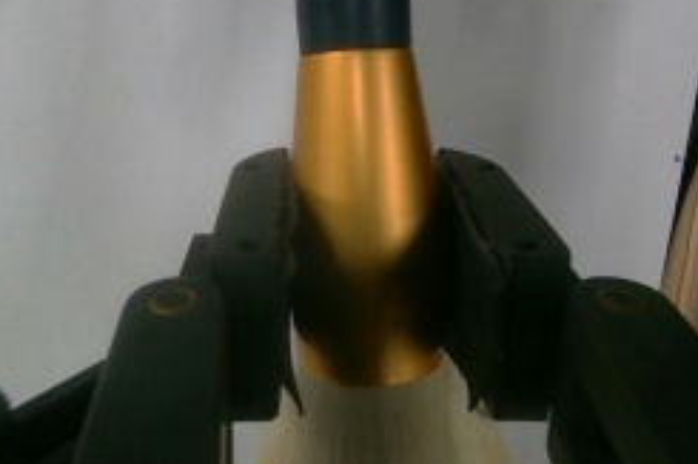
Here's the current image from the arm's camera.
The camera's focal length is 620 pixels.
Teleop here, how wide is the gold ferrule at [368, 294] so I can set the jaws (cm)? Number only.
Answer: 1.7
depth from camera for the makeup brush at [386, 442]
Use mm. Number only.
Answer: 77
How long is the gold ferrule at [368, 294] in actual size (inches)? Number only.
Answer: 1.6
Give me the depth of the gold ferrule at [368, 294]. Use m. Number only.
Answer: 0.078
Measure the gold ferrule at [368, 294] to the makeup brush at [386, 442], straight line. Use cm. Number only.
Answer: 1.9
